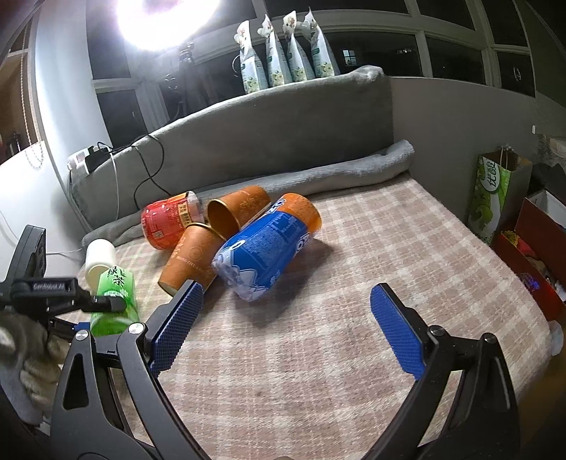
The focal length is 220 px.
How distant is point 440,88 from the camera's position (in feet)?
1.008

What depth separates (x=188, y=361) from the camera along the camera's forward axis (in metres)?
0.170

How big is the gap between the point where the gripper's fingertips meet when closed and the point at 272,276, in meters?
0.082

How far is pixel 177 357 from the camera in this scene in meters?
0.173

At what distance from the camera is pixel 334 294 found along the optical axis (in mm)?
204

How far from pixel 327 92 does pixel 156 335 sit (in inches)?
15.79

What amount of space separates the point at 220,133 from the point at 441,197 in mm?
538

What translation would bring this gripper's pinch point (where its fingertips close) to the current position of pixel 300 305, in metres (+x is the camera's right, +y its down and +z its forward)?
(0.015, 0.044, 0.075)

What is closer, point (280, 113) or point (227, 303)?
point (227, 303)

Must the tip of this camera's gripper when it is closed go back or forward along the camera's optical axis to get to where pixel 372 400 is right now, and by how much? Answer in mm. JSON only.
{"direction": "back", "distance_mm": 20}

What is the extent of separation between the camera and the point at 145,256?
35.6 cm

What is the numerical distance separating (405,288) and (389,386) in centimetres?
9.8

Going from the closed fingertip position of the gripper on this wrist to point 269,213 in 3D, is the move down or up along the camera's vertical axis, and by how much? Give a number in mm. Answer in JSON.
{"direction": "up", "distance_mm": 48}

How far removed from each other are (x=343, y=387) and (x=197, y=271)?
0.185 metres

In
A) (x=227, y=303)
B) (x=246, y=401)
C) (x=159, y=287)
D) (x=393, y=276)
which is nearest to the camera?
(x=246, y=401)

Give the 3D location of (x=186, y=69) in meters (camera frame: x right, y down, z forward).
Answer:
(-0.223, -0.352, 0.365)

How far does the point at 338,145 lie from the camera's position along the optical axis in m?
0.385

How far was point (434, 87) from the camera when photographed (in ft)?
1.010

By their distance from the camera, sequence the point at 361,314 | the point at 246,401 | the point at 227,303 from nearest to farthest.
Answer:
the point at 246,401, the point at 361,314, the point at 227,303

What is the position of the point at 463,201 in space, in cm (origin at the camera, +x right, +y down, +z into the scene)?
(50.8, -6.4, 46.1)

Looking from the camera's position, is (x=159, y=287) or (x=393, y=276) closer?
(x=393, y=276)

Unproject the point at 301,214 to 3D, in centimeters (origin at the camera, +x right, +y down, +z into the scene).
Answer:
(1.9, -1.0, 24.2)

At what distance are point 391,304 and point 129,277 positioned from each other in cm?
28.7

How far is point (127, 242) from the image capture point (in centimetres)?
42.3

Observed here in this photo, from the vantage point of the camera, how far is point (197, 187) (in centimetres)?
42.3

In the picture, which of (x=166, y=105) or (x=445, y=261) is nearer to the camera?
(x=445, y=261)

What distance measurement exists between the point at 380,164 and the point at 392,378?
1.046ft
